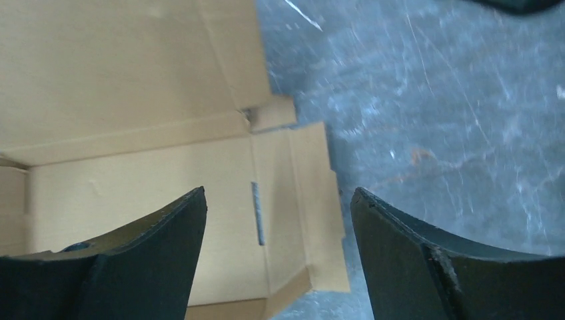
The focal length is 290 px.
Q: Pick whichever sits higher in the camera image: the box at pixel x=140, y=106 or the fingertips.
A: the box at pixel x=140, y=106
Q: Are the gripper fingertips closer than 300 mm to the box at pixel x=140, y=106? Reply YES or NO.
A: YES
